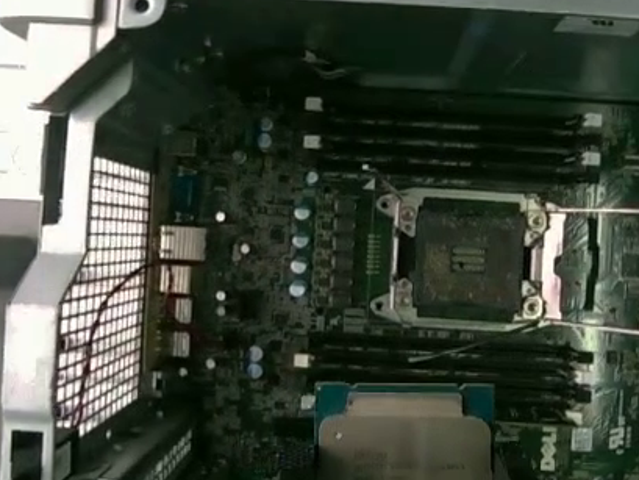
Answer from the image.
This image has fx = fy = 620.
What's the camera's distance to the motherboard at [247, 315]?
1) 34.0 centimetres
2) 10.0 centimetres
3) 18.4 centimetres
1
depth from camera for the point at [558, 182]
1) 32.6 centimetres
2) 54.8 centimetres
1
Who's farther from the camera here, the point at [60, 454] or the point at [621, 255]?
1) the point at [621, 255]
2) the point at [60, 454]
1
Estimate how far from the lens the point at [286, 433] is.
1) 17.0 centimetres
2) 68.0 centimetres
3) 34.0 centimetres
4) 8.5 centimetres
3
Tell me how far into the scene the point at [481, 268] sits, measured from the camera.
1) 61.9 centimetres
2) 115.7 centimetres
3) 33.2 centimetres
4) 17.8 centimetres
3
